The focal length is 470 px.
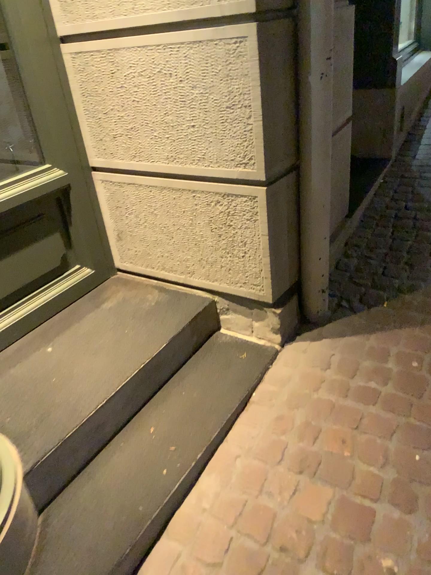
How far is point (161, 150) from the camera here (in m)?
1.73

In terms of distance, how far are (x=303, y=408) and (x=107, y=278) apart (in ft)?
3.48

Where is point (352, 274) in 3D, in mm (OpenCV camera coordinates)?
(636, -33, 2180)

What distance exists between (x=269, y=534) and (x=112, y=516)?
430 mm

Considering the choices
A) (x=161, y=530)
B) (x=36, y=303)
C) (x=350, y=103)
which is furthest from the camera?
(x=350, y=103)

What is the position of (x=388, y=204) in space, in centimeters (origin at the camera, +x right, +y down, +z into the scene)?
(100, -44, 273)

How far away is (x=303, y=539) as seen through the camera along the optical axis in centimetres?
125

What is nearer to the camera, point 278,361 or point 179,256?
point 278,361

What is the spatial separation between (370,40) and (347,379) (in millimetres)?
2270

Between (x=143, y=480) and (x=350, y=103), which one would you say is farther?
(x=350, y=103)

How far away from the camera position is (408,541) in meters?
1.21

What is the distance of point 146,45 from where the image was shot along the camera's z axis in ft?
5.10

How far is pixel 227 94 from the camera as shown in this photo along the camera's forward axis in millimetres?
1479

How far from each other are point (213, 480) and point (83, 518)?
1.26ft

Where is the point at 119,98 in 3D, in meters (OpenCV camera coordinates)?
(-0.35, -0.66, 1.73)

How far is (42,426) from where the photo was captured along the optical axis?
1413mm

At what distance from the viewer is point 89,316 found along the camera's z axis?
75.5 inches

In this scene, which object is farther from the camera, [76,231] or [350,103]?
[350,103]

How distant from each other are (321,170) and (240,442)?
96cm

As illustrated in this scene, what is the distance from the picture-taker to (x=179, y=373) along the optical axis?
5.88ft

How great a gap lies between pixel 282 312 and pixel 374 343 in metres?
0.37

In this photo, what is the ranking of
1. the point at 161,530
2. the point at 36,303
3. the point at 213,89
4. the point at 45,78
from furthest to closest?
the point at 36,303, the point at 45,78, the point at 213,89, the point at 161,530

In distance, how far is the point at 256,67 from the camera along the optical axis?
139 centimetres
